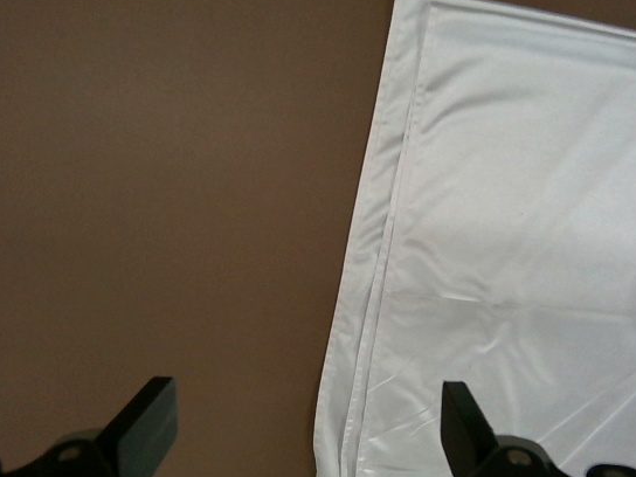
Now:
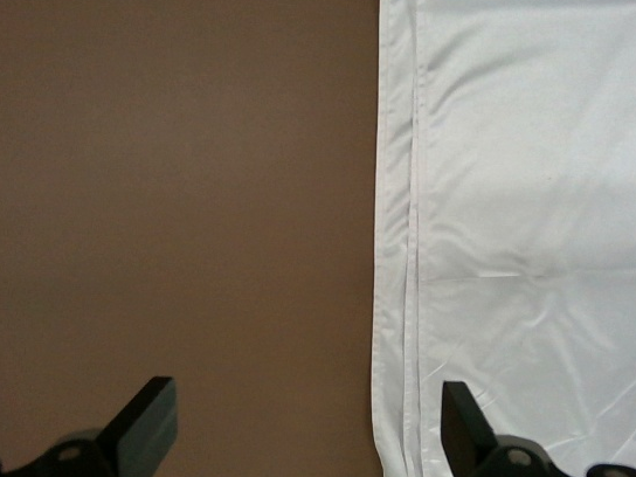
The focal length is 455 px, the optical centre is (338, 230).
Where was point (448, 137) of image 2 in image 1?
[434, 158]
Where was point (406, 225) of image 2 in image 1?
[380, 235]
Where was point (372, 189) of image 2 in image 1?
[353, 195]
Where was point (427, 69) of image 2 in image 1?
[425, 89]
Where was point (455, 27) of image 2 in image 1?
[458, 55]
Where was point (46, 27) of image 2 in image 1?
out of view
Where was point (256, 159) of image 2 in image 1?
[244, 145]
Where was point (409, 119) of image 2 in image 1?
[401, 134]
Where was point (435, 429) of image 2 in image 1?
[374, 439]
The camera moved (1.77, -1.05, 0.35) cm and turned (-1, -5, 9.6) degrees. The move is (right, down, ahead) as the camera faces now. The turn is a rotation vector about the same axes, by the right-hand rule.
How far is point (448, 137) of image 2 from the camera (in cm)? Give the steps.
Same point in image 1: (434, 158)
Lens distortion: small
Corrected for the turn = (434, 158) rotated by (1, 5, -9.6) degrees = (462, 129)
Parallax in x = 462 - 448 = 14 px
Pixels from centre = 462 - 338 = 124 px
Depth = (focal length * move right - pixels from centre * move ahead) / parallax = (455 * 1.77 - 124 * 0.35) / 14 = (805.35 - 43.4) / 14 = 761.95 / 14 = 54.4 cm
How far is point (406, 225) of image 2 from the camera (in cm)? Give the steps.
Same point in image 1: (380, 235)
Lens distortion: small
Corrected for the turn = (380, 235) rotated by (1, 5, -9.6) degrees = (420, 217)
Parallax in x = 420 - 406 = 14 px
Pixels from centre = 420 - 338 = 82 px
Depth = (focal length * move right - pixels from centre * move ahead) / parallax = (455 * 1.77 - 82 * 0.35) / 14 = (805.35 - 28.7) / 14 = 776.65 / 14 = 55.5 cm
